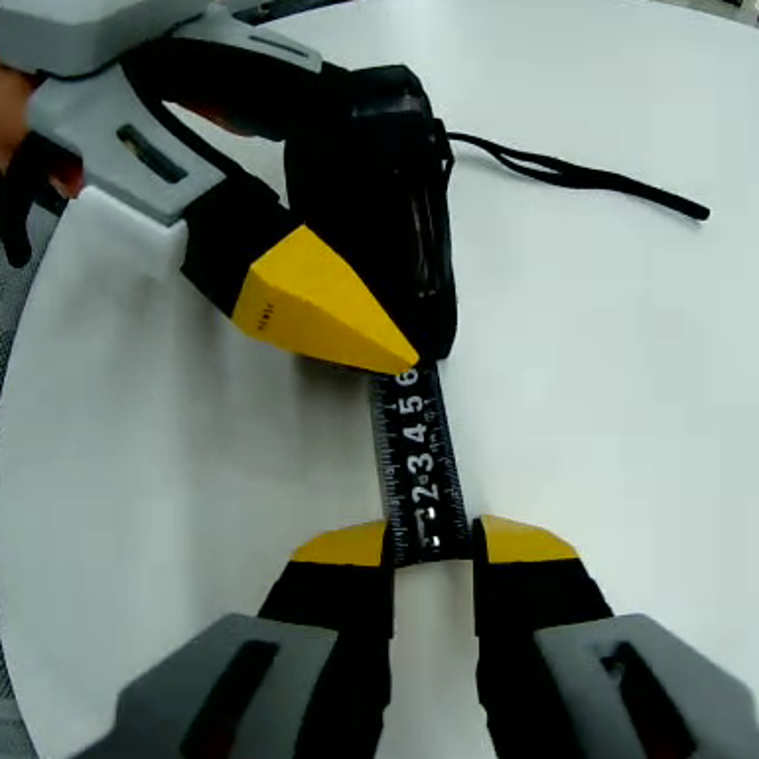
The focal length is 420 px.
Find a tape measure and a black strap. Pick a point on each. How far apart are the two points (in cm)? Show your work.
Tape measure: at (420, 487), depth ≈ 11.3 cm
Black strap: at (560, 172), depth ≈ 19.2 cm
Offset across the image ≈ 13.9 cm
Depth offset = 19.2 - 11.3 = 7.9 cm
Straight-line distance = sqrt(offset across the image^2 + depth offset^2) = sqrt(13.9^2 + 7.9^2) = 16.0 cm
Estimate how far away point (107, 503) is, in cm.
12.5
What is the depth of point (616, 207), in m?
0.18
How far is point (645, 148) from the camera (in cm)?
20.7
